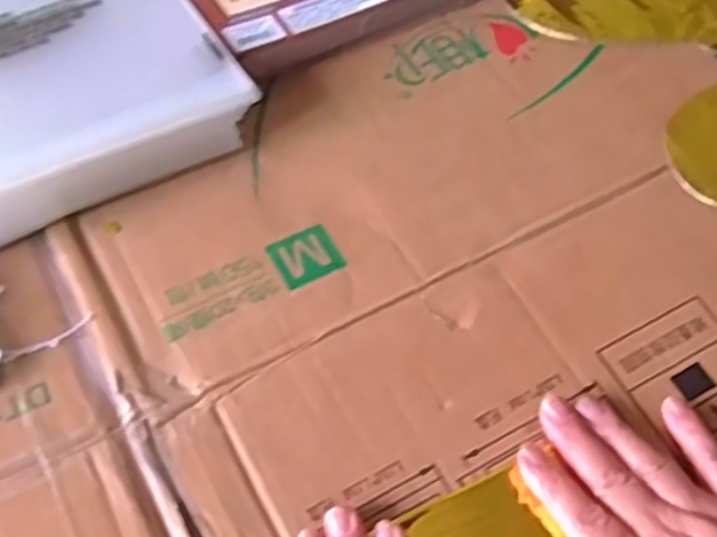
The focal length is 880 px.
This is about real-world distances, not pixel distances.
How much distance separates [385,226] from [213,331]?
0.352ft

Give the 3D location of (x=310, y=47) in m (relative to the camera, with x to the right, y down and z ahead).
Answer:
(-0.027, -0.136, 0.559)

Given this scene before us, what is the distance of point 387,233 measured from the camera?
477 mm

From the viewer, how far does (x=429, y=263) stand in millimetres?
461

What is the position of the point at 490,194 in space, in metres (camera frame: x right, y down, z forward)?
(0.075, -0.041, 0.484)

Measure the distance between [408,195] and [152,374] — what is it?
0.166m

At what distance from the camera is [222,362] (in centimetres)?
43.8

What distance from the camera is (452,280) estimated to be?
1.492 ft

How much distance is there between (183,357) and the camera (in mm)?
443

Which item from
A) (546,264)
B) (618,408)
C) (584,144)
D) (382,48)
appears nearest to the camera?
(618,408)

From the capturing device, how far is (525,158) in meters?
0.500

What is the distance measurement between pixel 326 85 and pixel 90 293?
19.1 centimetres

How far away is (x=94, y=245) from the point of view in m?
0.493

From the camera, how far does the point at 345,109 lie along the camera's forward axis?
540 millimetres

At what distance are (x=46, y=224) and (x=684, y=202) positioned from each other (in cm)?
35.0

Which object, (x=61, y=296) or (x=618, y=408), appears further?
(x=61, y=296)

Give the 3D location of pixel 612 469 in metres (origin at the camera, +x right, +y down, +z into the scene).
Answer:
(0.114, 0.089, 0.376)

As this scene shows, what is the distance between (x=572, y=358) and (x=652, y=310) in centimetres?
5.1

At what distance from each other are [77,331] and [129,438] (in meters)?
0.071

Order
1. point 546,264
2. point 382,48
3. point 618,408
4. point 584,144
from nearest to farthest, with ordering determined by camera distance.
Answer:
point 618,408 < point 546,264 < point 584,144 < point 382,48

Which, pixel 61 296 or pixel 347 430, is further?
pixel 61 296

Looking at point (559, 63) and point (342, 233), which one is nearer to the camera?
point (342, 233)

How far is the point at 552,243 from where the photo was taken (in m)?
0.459
